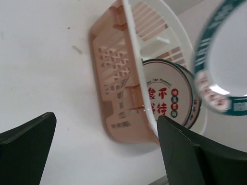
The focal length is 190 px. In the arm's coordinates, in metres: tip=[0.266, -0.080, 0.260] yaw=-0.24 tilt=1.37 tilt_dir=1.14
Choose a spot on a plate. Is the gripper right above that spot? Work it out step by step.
Plate: at (243, 51)
Where the gripper would land: (8, 148)
Error right in the picture ~ 0.167 m
Error up in the picture ~ 0.109 m
Picture right, in the arm's axes = (cos(yaw), sin(yaw)) = (cos(-0.24), sin(-0.24)) = (0.971, -0.238)
Picture up, in the arm's axes = (-sin(yaw), cos(yaw)) = (0.238, 0.971)
Move = error right * picture right + error up * picture up = 0.167 * (0.971, -0.238) + 0.109 * (0.238, 0.971) = (0.188, 0.066) m
New position = tip + move = (0.266, -0.080) + (0.188, 0.066) = (0.454, -0.014) m
Distance to move = sqrt(0.188**2 + 0.066**2) = 0.199 m
Lined up (within 0.02 m)? 0.199 >= 0.02, so no
